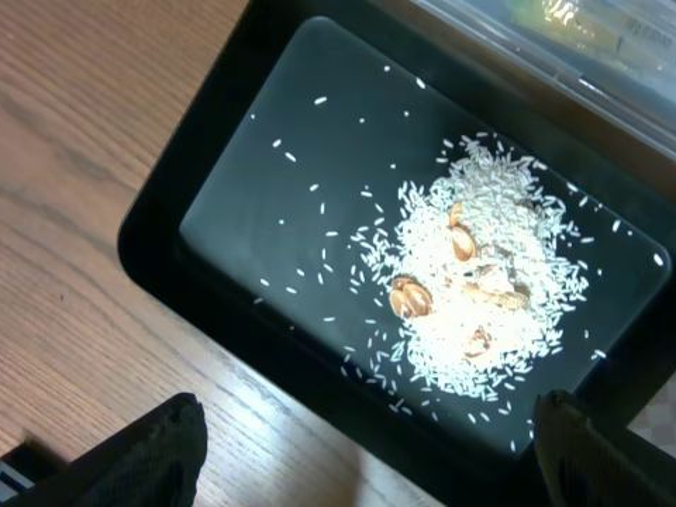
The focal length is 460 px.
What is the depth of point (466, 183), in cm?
25.5
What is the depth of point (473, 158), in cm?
25.4
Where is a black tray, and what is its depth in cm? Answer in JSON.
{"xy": [454, 457], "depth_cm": 27.5}
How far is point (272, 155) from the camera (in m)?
0.270
